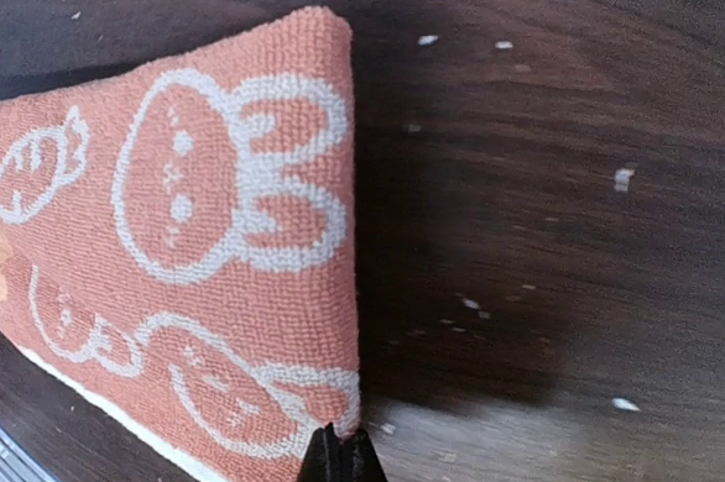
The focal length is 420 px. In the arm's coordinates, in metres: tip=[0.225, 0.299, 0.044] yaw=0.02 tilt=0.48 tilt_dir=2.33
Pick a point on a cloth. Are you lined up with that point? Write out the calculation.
Cloth: at (181, 273)
Spot straight below the gripper: (377, 388)
Offset right in the image ≈ -0.050 m
Offset up in the image ≈ 0.039 m
Image right, in the arm's axes = (cos(yaw), sin(yaw)) = (cos(0.02), sin(0.02)) = (1.000, 0.020)
Image up, in the arm's axes = (-sin(yaw), cos(yaw)) = (-0.020, 1.000)
Move = offset right × image right + offset up × image up = -0.050 × (1.000, 0.020) + 0.039 × (-0.020, 1.000) = (-0.051, 0.038) m
New position = tip + move = (0.225, 0.299) + (-0.051, 0.038) = (0.174, 0.337) m
Distance to move = √((-0.051)² + 0.038²) = 0.064 m
Lined up (within 0.02 m)? 0.064 ≥ 0.02, so no
